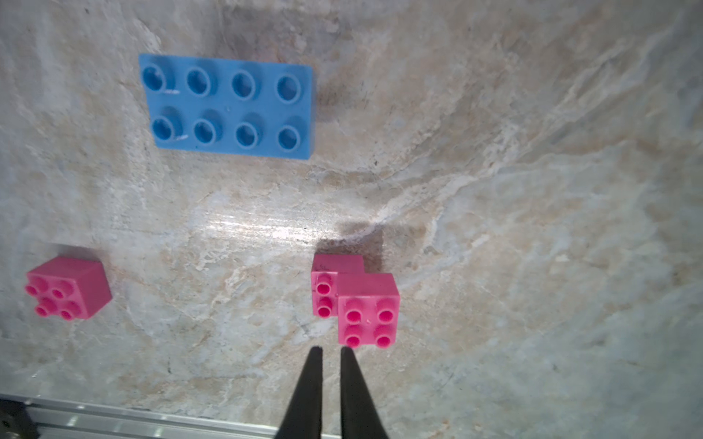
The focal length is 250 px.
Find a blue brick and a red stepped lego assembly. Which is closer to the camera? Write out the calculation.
Blue brick: pixel (223, 105), depth ~ 9.4 cm
Red stepped lego assembly: pixel (357, 296), depth ~ 12.4 cm
Compare the depths: 9.4 < 12.4
Closer: blue brick
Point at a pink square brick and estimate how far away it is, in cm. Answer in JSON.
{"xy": [69, 288], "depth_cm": 15.5}
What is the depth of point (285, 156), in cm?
10.0
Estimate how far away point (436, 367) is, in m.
0.196
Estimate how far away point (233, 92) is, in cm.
8.8
